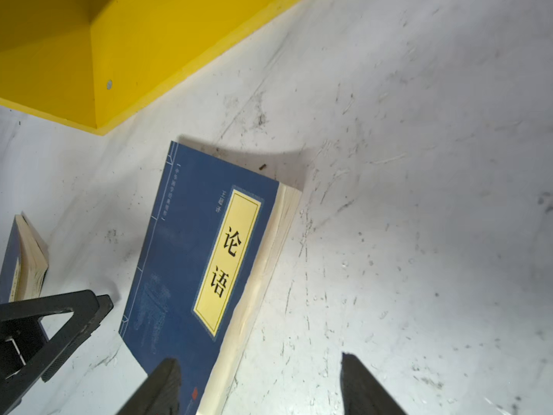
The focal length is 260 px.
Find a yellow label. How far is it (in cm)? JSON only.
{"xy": [244, 206], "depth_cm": 17.5}
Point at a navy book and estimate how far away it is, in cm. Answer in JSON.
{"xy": [215, 206], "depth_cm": 19.4}
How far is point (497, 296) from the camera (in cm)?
12.2
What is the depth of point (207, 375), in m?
0.175
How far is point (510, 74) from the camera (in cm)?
12.3
